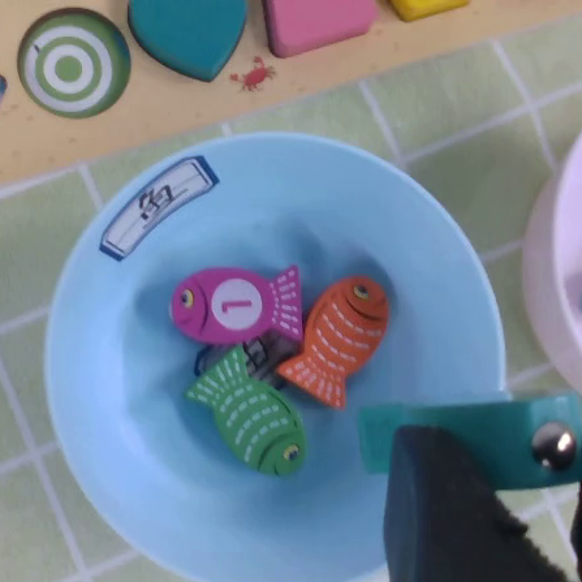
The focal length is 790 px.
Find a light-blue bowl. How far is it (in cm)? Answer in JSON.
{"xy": [310, 202], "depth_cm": 24.1}
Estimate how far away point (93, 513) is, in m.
0.246
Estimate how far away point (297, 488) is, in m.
0.238
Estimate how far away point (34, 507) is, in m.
0.245
